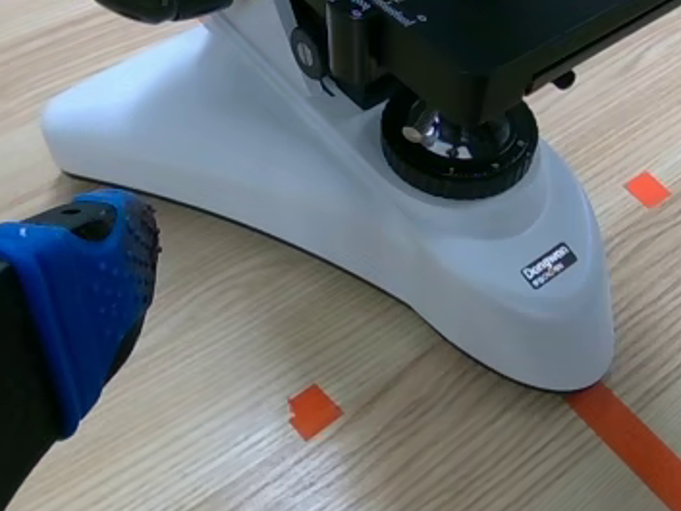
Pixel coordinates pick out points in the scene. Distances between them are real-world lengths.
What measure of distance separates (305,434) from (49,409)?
8.78 inches

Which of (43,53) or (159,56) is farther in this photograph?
(43,53)

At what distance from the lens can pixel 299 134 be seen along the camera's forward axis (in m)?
0.335

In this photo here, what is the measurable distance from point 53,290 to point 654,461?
0.906ft

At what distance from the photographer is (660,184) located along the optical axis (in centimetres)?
39.2

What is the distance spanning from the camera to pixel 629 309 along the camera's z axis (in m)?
0.346

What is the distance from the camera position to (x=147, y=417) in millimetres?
320

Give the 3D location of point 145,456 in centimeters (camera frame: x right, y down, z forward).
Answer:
(-7.7, 8.0, 31.1)

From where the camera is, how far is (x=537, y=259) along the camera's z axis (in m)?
0.295

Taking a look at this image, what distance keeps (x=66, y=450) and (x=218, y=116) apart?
15.6 cm

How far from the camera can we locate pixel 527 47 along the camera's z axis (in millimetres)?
184

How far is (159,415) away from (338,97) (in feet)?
0.500

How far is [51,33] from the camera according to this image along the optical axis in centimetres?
47.1

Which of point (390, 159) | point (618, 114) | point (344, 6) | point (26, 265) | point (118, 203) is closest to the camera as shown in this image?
point (26, 265)

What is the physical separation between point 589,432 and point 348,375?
10.4 centimetres

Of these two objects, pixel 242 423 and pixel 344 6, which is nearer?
pixel 344 6

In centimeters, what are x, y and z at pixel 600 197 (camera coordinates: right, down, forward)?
(13.6, -3.0, 38.8)

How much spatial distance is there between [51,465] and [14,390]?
0.792ft

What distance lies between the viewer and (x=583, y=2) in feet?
0.631

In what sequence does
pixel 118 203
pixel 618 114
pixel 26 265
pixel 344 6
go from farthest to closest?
1. pixel 618 114
2. pixel 344 6
3. pixel 118 203
4. pixel 26 265

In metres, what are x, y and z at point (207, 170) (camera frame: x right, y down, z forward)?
(-0.059, -0.038, 0.345)

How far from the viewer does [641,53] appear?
0.456 metres
